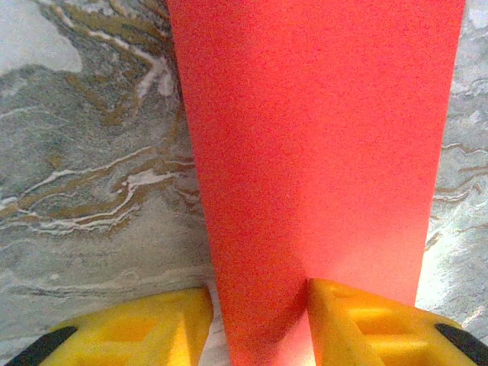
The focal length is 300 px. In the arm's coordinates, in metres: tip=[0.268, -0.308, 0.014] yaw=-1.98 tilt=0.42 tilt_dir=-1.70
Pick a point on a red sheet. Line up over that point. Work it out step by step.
Red sheet: at (316, 99)
Where the gripper would land: (251, 296)
Error right in the image ≈ 0.017 m
Error up in the image ≈ 0.059 m
Image right, in the arm's axes = (cos(yaw), sin(yaw)) = (cos(-1.98), sin(-1.98)) = (-0.398, -0.917)
Image up, in the arm's axes = (-sin(yaw), cos(yaw)) = (0.917, -0.398)
Move = error right × image right + error up × image up = 0.017 × (-0.398, -0.917) + 0.059 × (0.917, -0.398) = (0.047, -0.039) m
New position = tip + move = (0.268, -0.308) + (0.047, -0.039) = (0.315, -0.347) m
Distance to move = √(0.047² + (-0.039)²) = 0.061 m
Lined up before moving (within 0.02 m)? 0.061 ≥ 0.02, so no
